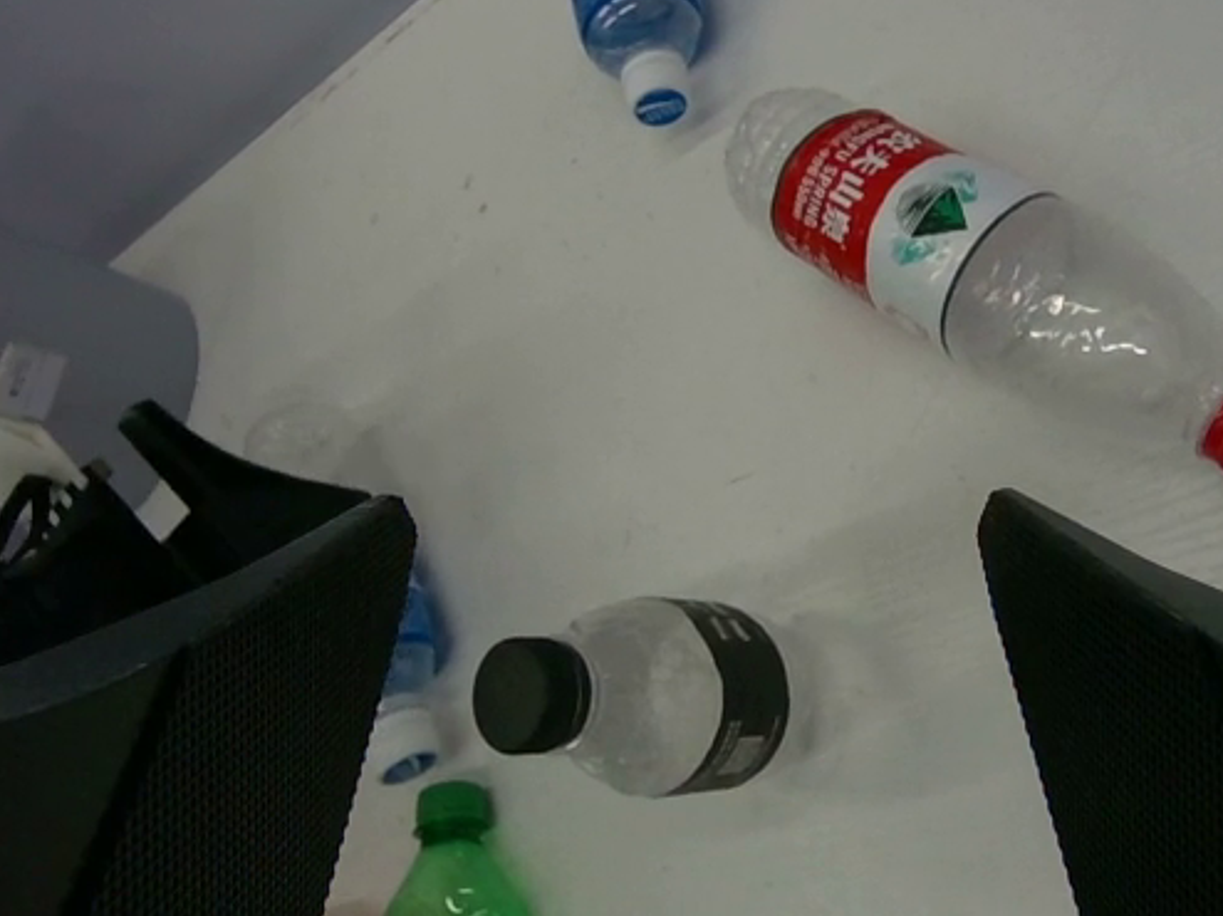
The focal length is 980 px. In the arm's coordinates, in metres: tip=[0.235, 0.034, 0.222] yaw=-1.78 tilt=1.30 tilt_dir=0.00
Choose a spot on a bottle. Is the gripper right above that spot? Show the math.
Bottle: at (1036, 293)
Where the gripper would land: (1105, 619)
Offset right in the image ≈ 0.008 m (as if seen from straight overhead; perspective puts the point's pixel left of the landing spot)
Offset up in the image ≈ 0.093 m
Image right, in the arm's axes = (cos(yaw), sin(yaw)) = (cos(-1.78), sin(-1.78)) = (-0.208, -0.978)
Image up, in the arm's axes = (-sin(yaw), cos(yaw)) = (0.978, -0.208)
Move = offset right × image right + offset up × image up = 0.008 × (-0.208, -0.978) + 0.093 × (0.978, -0.208) = (0.089, -0.027) m
New position = tip + move = (0.235, 0.034) + (0.089, -0.027) = (0.324, 0.007) m
Distance to move = √(0.089² + (-0.027)²) = 0.093 m
Lined up (within 0.02 m)? 0.093 ≥ 0.02, so no
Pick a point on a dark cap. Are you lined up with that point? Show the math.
Dark cap: at (533, 682)
Where the gripper would land: (1105, 619)
Offset right in the image ≈ -0.115 m
Offset up in the image ≈ -0.021 m
Image right, in the arm's axes = (cos(yaw), sin(yaw)) = (cos(-1.78), sin(-1.78)) = (-0.208, -0.978)
Image up, in the arm's axes = (-sin(yaw), cos(yaw)) = (0.978, -0.208)
Move = offset right × image right + offset up × image up = -0.115 × (-0.208, -0.978) + (-0.021) × (0.978, -0.208) = (0.003, 0.117) m
New position = tip + move = (0.235, 0.034) + (0.003, 0.117) = (0.238, 0.151) m
Distance to move = √(0.003² + 0.117²) = 0.117 m
Lined up (within 0.02 m)? 0.117 ≥ 0.02, so no
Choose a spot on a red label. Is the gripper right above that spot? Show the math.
Red label: at (838, 177)
Where the gripper would land: (1105, 619)
Offset right in the image ≈ -0.053 m
Offset up in the image ≈ 0.150 m
Image right, in the arm's axes = (cos(yaw), sin(yaw)) = (cos(-1.78), sin(-1.78)) = (-0.208, -0.978)
Image up, in the arm's axes = (-sin(yaw), cos(yaw)) = (0.978, -0.208)
Move = offset right × image right + offset up × image up = -0.053 × (-0.208, -0.978) + 0.150 × (0.978, -0.208) = (0.158, 0.021) m
New position = tip + move = (0.235, 0.034) + (0.158, 0.021) = (0.393, 0.055) m
Distance to move = √(0.158² + 0.021²) = 0.159 m
Lined up (within 0.02 m)? 0.159 ≥ 0.02, so no
